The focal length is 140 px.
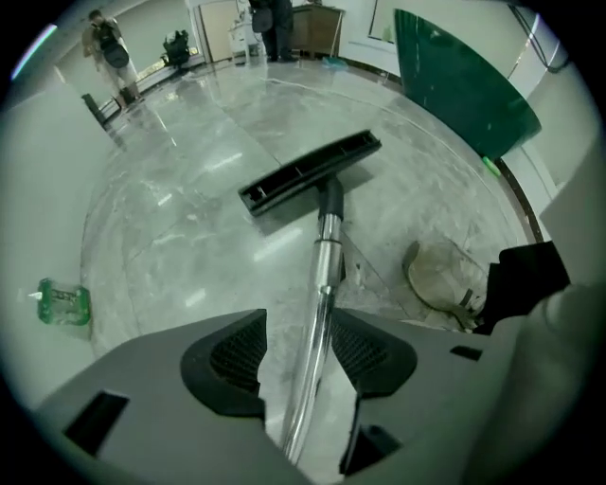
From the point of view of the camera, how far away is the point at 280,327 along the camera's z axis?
7.10 inches

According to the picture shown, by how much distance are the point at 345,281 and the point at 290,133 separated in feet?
1.232

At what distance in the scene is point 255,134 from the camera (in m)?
0.317

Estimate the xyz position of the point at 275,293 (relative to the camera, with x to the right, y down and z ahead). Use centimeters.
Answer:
(-4.0, 7.7, 19.5)

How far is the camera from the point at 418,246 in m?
0.230

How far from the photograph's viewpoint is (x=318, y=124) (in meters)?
0.347

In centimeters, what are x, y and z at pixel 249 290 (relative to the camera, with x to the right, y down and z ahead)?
(-7.8, 7.4, 19.5)

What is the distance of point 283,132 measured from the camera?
32.4 cm

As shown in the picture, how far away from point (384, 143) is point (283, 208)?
1.214 ft

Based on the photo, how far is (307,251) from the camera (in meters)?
0.219

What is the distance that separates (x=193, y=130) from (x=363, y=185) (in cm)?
54.2

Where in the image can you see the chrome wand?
[326, 269]

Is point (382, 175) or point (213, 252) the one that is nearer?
point (213, 252)

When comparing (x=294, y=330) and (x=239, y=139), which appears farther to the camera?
(x=239, y=139)

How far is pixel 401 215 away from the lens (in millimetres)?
252

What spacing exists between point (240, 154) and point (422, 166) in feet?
1.642

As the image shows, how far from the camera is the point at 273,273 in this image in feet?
0.673

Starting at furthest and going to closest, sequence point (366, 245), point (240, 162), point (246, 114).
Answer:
point (246, 114) → point (240, 162) → point (366, 245)
